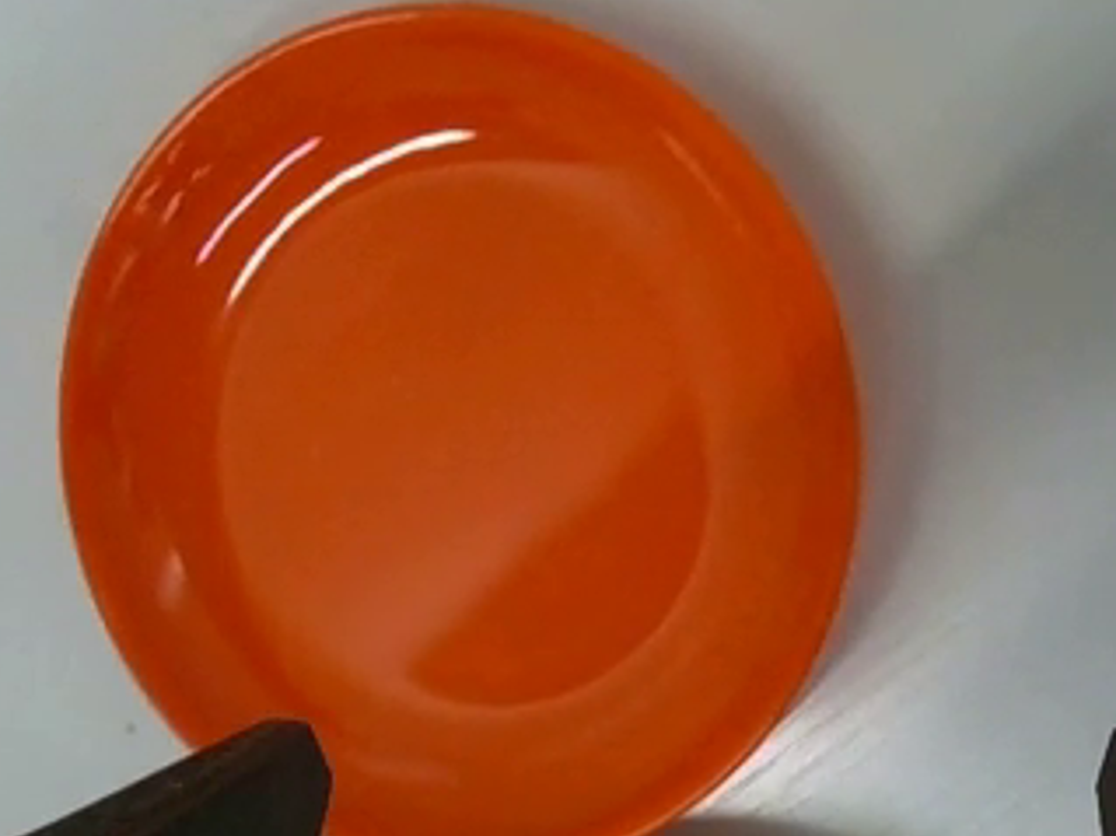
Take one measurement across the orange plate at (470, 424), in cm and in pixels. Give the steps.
Real size ≈ 14.7 cm
Edge pixels: (119, 194), (811, 676)
Size in pixels = √((811 − 119)² + (676 − 194)²) = 843 px
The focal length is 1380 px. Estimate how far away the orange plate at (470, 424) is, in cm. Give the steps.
Depth = focal length × real size / size in pixels = 1380 × 14.7 / 843 = 24.1 cm
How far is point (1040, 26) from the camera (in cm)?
21.9
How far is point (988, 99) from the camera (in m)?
0.223
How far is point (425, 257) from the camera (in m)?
0.243
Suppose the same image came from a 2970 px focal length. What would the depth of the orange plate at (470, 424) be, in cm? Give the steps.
Depth = focal length × real size / size in pixels = 2970 × 14.7 / 843 = 51.8 cm
